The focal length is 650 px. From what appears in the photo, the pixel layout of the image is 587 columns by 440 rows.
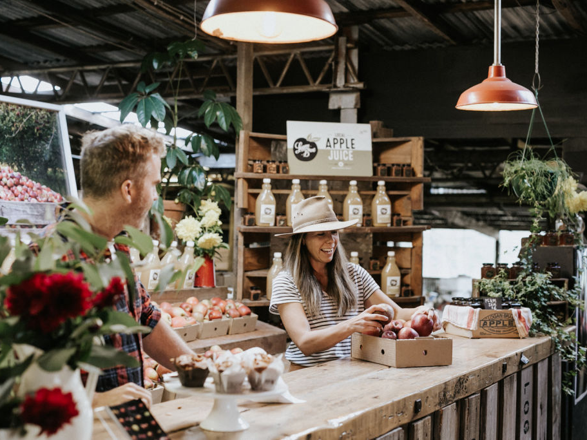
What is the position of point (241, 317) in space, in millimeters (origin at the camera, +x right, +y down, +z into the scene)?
(-347, 647, 4313)

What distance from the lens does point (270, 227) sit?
189 inches

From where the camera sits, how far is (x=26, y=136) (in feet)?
10.9

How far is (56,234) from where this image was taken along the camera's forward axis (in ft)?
4.24

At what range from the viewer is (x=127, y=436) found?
4.63ft

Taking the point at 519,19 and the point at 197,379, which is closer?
the point at 197,379

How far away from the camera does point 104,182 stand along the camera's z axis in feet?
5.67

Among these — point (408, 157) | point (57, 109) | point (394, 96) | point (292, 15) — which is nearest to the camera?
point (292, 15)

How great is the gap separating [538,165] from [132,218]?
3.28 m

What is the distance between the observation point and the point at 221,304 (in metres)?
4.29

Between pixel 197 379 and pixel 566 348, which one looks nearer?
pixel 197 379

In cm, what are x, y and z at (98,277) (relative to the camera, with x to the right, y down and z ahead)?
(-35, 10, 116)

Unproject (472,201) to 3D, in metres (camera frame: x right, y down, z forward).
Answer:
(3.95, -0.41, 14.37)

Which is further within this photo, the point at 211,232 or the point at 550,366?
the point at 211,232

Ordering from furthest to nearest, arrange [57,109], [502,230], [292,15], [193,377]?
[502,230] > [57,109] > [292,15] > [193,377]

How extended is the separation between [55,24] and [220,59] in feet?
5.45

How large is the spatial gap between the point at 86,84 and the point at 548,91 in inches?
203

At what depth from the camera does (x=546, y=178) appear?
14.0ft

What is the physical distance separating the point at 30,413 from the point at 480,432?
2.18 m

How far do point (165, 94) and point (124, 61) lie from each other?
60cm

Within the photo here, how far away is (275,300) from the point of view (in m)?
2.84

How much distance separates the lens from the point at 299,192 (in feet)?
15.6

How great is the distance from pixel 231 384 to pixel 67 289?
675 millimetres
